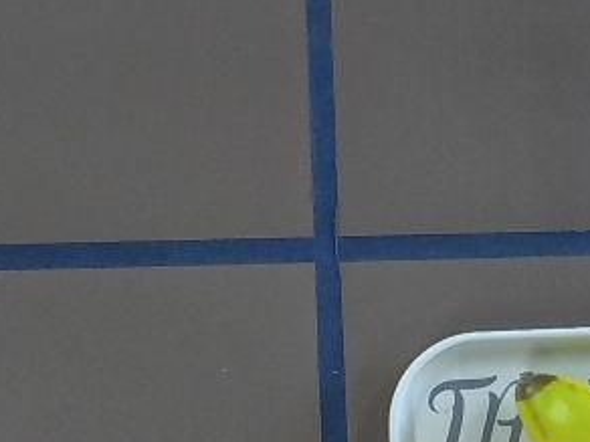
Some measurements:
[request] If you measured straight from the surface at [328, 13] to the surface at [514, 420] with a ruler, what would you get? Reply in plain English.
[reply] Around 0.17 metres, point to point.
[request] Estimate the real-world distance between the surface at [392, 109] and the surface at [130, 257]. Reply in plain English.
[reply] Around 0.12 metres, point to point.
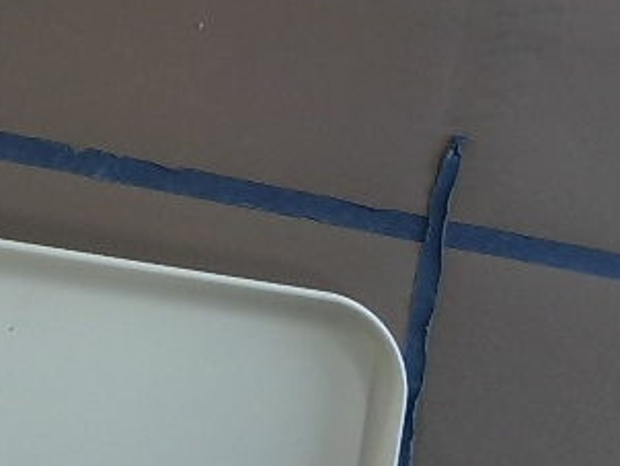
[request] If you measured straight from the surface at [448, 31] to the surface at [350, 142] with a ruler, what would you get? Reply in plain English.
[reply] Around 0.06 metres, point to point.
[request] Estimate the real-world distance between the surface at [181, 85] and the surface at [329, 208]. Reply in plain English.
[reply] Around 0.07 metres, point to point.
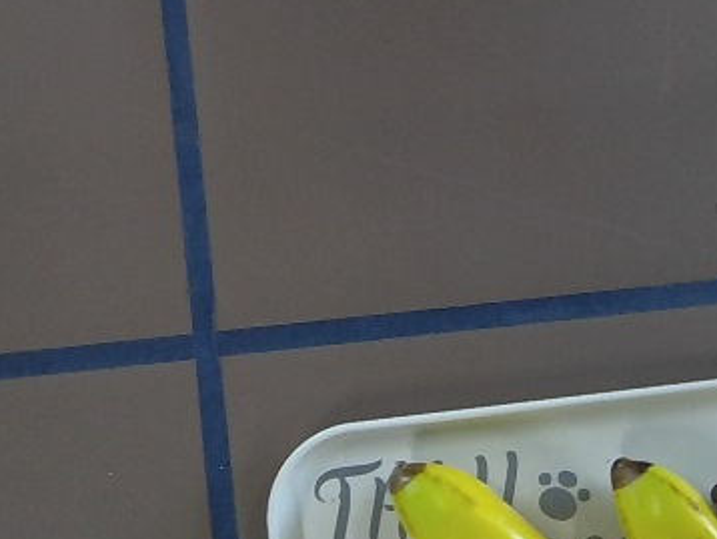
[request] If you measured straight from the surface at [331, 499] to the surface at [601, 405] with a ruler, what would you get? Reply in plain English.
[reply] Around 0.11 metres, point to point.
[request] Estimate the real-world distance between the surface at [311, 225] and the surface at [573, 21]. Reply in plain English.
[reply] Around 0.13 metres, point to point.
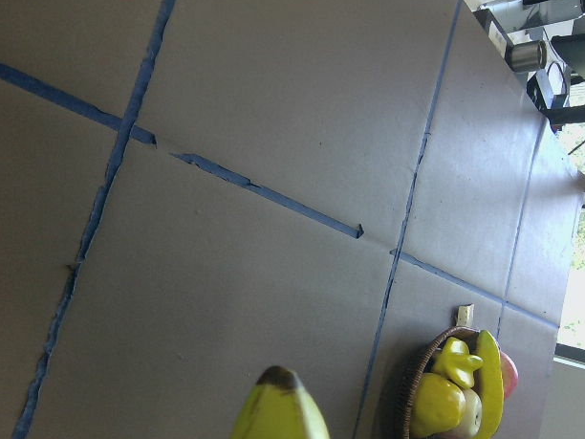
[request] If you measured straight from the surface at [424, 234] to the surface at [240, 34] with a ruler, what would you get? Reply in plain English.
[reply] Around 0.39 metres, point to point.
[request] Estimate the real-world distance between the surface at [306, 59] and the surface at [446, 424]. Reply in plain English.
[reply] Around 0.48 metres, point to point.
